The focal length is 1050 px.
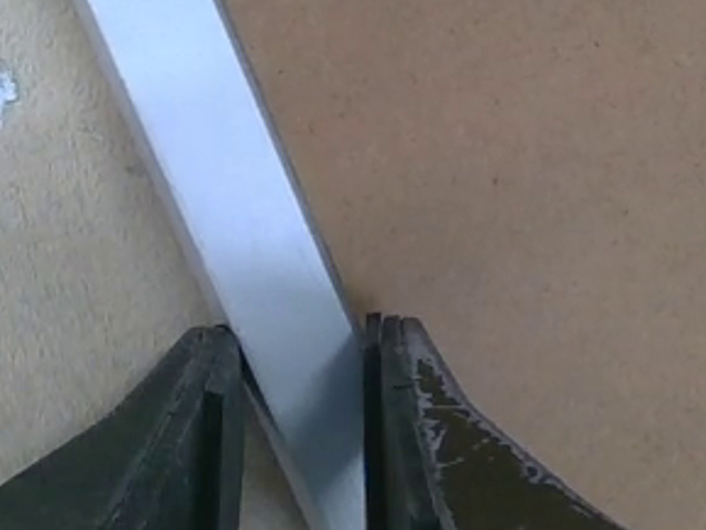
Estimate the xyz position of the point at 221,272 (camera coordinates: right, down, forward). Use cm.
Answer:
(-1.8, 0.1, 14.6)

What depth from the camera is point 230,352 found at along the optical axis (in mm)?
131

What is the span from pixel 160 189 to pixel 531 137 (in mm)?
56

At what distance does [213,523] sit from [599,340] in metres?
0.078

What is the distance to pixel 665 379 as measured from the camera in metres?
0.176

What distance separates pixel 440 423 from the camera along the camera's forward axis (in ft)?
0.349

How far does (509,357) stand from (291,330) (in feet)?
0.120

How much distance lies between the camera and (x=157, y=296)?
0.152m

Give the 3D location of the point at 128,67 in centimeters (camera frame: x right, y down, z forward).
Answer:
(-3.0, -2.6, 13.8)

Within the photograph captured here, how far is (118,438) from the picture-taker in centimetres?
10.1

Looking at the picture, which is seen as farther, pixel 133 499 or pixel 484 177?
pixel 484 177

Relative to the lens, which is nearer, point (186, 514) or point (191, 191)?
point (186, 514)

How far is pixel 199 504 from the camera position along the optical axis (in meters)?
0.108

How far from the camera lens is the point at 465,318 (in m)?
0.161

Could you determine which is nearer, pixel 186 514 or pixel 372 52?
pixel 186 514

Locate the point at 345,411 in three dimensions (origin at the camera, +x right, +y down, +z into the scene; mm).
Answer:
(-1, 21, 154)

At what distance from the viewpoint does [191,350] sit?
0.431 feet

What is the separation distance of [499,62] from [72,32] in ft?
0.204

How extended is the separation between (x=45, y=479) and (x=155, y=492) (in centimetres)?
1.1

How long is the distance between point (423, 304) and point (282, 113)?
36 mm

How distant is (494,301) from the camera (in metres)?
0.162
